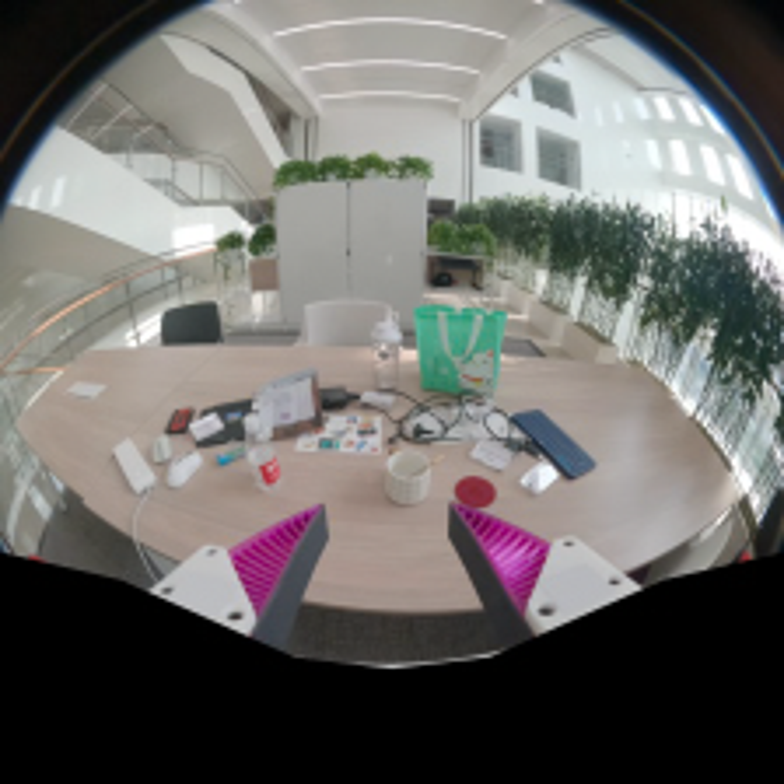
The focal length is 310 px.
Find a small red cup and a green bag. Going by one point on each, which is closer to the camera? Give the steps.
Small red cup: at (477, 498), depth ≈ 58.9 cm
Green bag: at (460, 344), depth ≈ 85.5 cm
Depths: 58.9 < 85.5
Answer: small red cup
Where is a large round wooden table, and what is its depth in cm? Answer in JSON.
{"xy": [369, 544], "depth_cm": 49.8}
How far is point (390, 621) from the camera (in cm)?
91.0
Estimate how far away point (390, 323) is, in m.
0.87
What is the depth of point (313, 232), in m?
2.74
